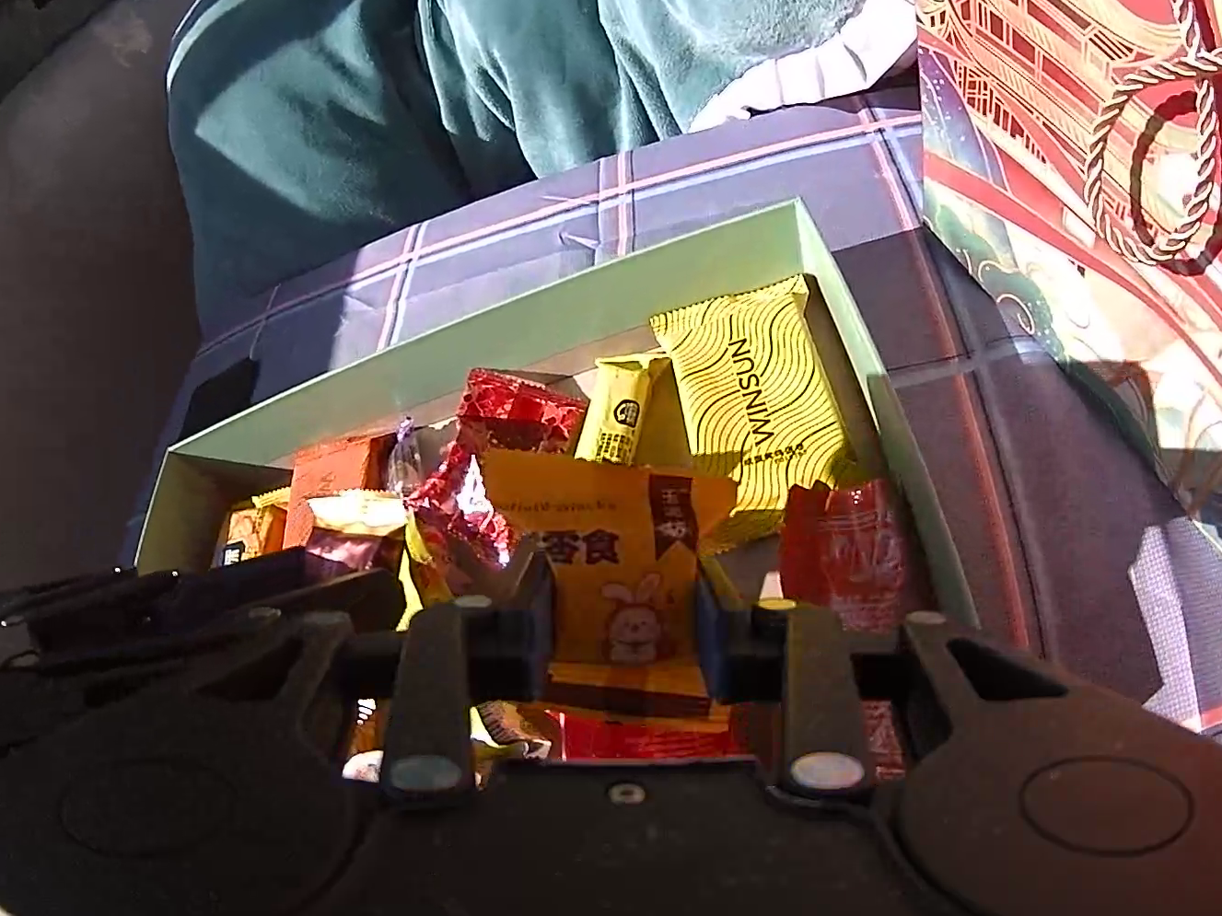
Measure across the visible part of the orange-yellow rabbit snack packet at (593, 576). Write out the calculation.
Real size ≈ 4.0 cm
Opposite edges: (582, 662), (609, 464)
Apparent size = √((609 - 582)² + (662 - 464)²) = 200 px
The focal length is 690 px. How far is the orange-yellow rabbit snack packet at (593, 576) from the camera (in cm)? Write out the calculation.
Distance = focal length × real size / apparent size = 690 × 4.0 / 200 = 13.8 cm
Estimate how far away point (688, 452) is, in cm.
28.4
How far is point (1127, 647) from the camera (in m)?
0.175
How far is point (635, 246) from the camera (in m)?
0.373
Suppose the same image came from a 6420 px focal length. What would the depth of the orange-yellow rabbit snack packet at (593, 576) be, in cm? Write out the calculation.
Distance = focal length × real size / apparent size = 6420 × 4.0 / 200 = 128.4 cm
